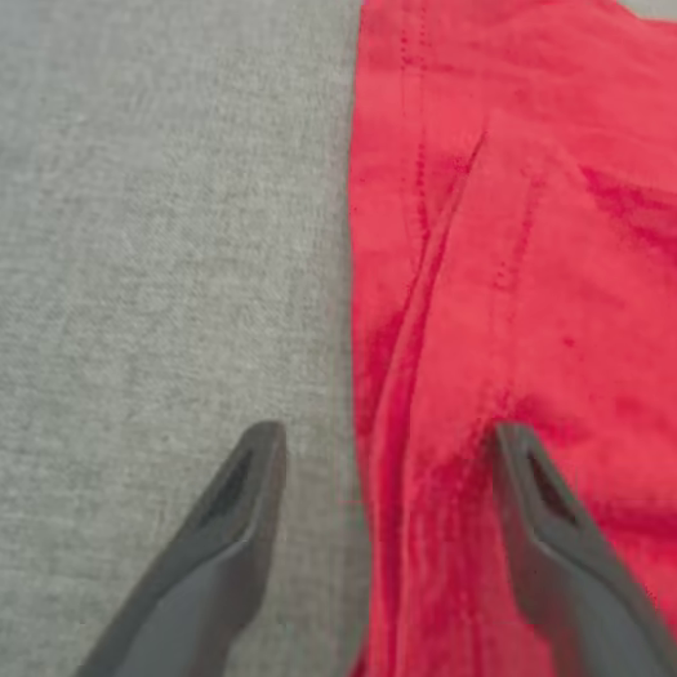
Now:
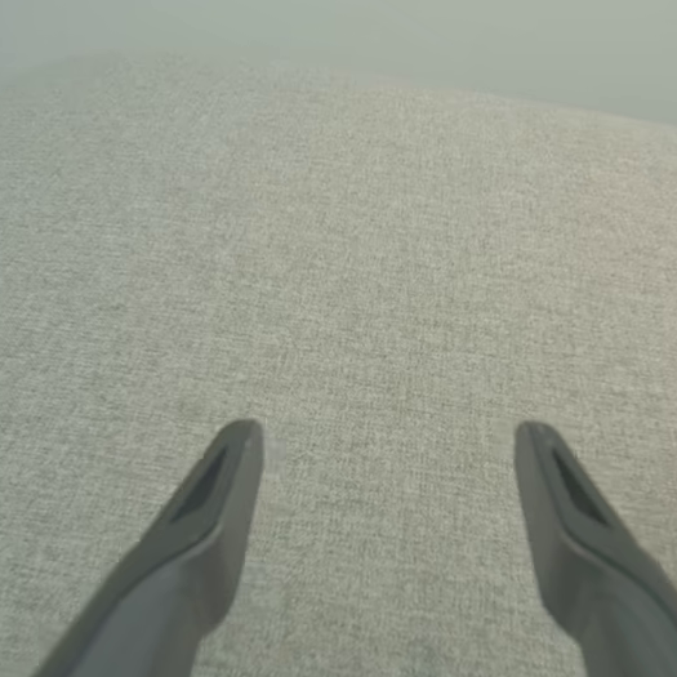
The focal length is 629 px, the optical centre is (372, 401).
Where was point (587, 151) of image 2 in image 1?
out of view
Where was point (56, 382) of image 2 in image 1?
out of view
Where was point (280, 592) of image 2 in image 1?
[124, 367]
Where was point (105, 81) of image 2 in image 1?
out of view
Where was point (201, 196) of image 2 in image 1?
out of view
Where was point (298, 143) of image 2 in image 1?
out of view
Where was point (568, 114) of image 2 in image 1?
out of view
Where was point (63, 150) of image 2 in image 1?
out of view
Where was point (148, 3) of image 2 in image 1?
out of view
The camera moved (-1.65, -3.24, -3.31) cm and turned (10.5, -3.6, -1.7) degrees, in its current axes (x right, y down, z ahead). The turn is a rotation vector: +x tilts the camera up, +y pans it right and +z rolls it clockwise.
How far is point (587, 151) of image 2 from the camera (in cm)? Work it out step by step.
In image 1: out of view, so can't triangulate
Depth by eye ≈ 33.7 cm
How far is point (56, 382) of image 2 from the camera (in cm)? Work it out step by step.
In image 1: out of view, so can't triangulate
Depth by eye ≈ 18.5 cm
